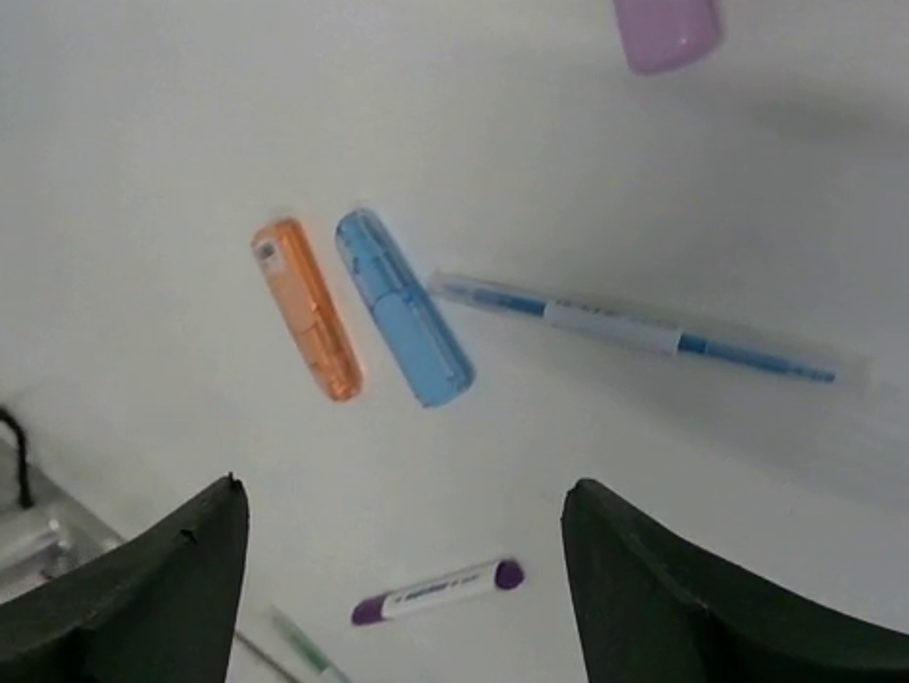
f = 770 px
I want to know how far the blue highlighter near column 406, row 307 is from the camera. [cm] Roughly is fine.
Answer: That's 30 cm.
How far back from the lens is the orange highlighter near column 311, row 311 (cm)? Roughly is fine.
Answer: The orange highlighter near column 311, row 311 sits about 34 cm away.
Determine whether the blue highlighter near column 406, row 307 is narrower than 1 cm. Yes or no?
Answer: no
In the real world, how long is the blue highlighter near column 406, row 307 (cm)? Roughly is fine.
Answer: Estimated 8 cm.
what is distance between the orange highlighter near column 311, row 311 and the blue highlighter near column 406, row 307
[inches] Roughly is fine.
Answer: About 2 in.
